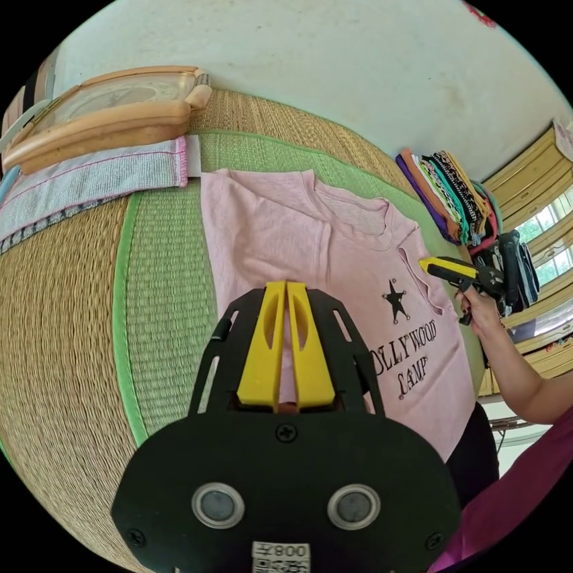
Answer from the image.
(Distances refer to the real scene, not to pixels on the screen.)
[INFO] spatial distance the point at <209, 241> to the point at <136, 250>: 94 mm
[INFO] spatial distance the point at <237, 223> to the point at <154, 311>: 157 mm
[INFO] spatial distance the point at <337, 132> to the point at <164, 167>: 698 mm
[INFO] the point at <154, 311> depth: 171 mm
